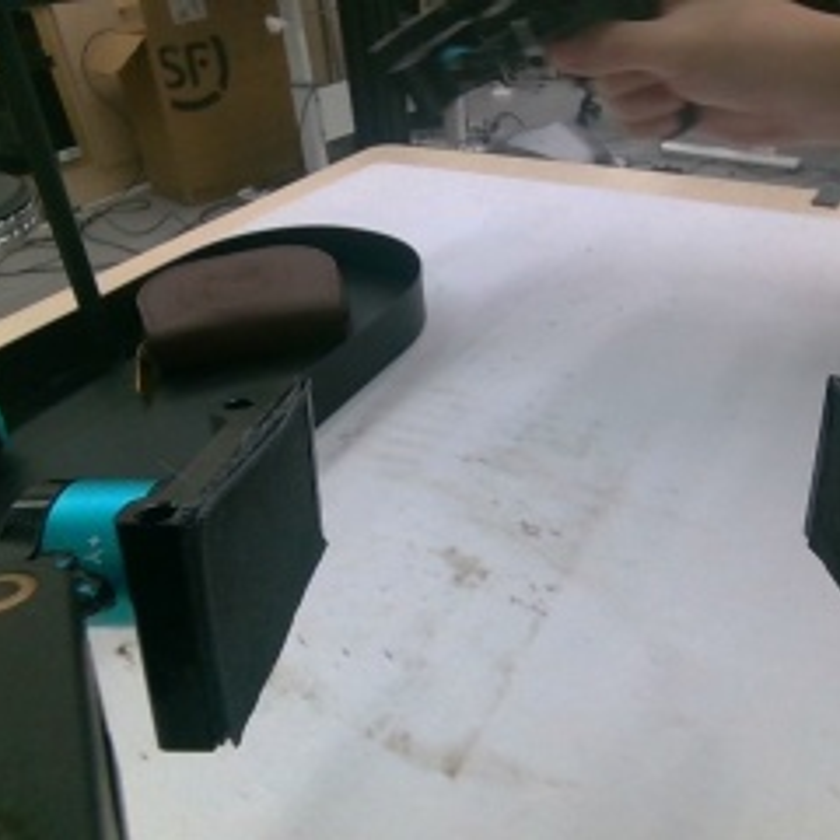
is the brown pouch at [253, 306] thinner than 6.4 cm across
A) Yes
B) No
B

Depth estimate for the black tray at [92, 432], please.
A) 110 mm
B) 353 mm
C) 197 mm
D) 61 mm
B

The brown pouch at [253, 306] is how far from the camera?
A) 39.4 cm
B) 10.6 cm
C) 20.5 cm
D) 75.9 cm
A

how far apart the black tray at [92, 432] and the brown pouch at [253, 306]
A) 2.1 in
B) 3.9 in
B

